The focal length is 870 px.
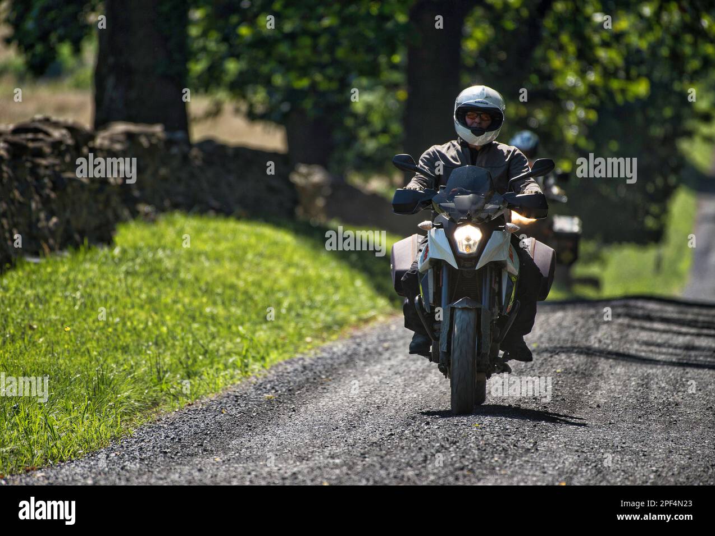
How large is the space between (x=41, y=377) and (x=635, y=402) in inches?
199

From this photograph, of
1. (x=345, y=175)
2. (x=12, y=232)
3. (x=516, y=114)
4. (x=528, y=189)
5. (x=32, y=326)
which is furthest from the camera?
(x=345, y=175)

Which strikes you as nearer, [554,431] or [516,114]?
[554,431]

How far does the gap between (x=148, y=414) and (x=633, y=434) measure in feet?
12.8

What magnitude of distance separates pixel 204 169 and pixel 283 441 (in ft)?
31.4

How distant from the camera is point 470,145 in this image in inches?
283

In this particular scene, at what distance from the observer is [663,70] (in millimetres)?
24285

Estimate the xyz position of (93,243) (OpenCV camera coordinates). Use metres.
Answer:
(-3.59, -0.33, 11.87)

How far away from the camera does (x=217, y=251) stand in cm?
1243

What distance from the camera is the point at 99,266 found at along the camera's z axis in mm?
10969

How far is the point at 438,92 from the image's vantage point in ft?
54.1

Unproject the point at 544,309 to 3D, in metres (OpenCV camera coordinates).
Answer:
(2.62, 0.58, 12.25)

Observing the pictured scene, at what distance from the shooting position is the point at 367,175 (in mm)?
24407

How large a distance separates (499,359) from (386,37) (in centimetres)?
892

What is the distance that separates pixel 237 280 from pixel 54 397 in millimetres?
4435

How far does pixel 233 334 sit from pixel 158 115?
7.12 meters

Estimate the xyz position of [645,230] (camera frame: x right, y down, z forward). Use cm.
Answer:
(884, -115, 2686)

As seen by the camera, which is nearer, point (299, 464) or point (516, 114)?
point (299, 464)

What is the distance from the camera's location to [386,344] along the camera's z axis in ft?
33.3

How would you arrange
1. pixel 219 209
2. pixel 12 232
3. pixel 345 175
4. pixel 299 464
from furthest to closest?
pixel 345 175
pixel 219 209
pixel 12 232
pixel 299 464

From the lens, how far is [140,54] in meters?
15.2

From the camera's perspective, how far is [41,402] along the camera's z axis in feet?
23.2

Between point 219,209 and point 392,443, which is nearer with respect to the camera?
point 392,443
